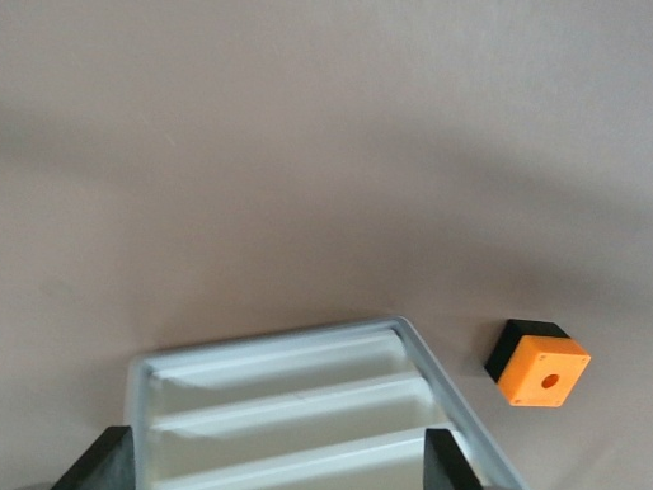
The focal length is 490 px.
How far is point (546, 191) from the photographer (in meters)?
0.505

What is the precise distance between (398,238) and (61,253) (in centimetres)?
31.0

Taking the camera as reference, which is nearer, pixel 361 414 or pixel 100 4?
pixel 100 4

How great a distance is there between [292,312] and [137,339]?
15.6 cm

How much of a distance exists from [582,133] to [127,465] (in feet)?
1.603

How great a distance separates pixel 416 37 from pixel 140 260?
30.3 cm

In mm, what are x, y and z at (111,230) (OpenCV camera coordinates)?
(-187, -13, 421)

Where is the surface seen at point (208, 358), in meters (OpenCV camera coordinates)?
(-0.117, 0.113, 0.481)

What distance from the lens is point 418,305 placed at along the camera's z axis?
0.537 m

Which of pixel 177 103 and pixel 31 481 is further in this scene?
pixel 31 481

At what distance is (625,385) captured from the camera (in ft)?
2.261

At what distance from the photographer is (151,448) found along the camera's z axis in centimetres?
39.1

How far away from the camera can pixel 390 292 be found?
0.520 metres

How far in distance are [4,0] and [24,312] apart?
25.7 centimetres

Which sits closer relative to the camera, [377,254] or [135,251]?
[135,251]

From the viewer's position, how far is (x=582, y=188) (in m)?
0.513

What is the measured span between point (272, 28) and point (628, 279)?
1.633 feet

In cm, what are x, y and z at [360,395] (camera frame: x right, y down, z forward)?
(3.1, 14.0, 45.2)

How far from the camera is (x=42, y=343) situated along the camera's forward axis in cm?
45.5

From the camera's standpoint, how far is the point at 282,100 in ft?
1.327

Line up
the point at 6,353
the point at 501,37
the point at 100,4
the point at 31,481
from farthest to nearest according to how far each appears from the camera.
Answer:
the point at 31,481 > the point at 6,353 > the point at 501,37 > the point at 100,4

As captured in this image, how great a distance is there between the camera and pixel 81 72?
14.23 inches

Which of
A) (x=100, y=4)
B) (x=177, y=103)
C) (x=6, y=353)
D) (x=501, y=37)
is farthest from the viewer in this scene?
(x=6, y=353)
